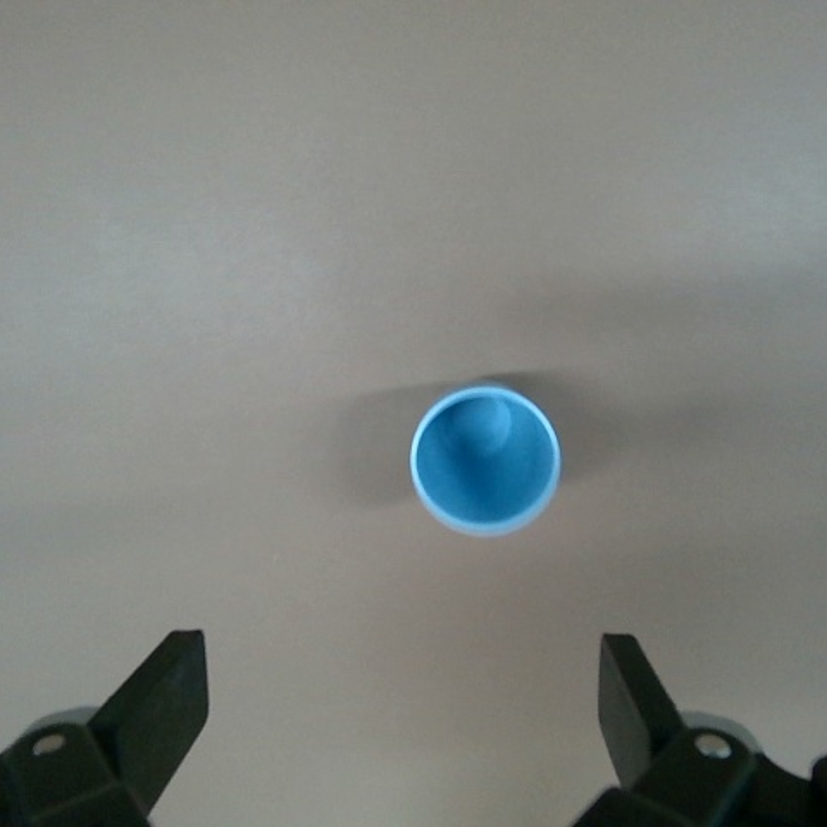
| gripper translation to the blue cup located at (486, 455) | right by 38 millimeters, up by 14 millimeters and forward by 284 millimeters |
